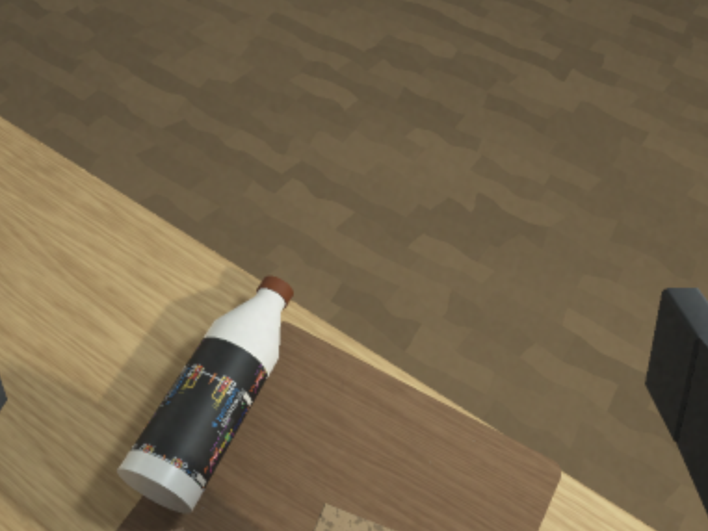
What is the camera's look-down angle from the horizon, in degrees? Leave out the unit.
54
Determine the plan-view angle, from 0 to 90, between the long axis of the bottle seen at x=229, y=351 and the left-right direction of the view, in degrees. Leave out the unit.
66
